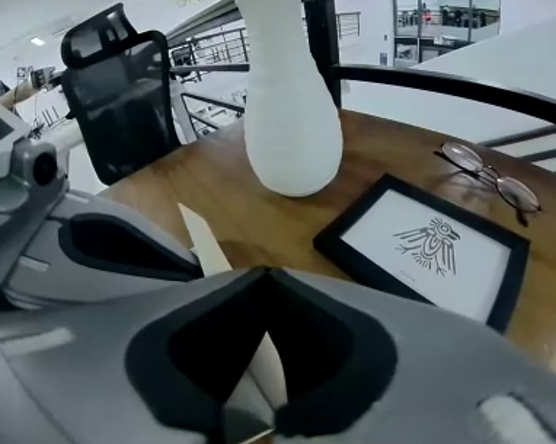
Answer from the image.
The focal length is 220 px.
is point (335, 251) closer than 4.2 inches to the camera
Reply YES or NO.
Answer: NO
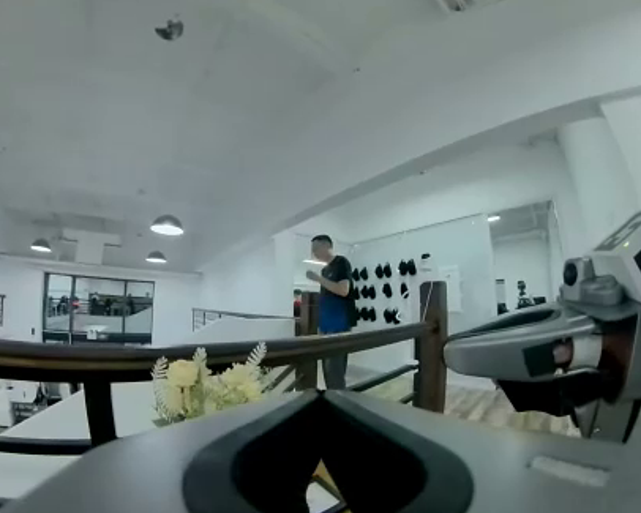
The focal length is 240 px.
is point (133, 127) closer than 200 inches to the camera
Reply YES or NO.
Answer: YES
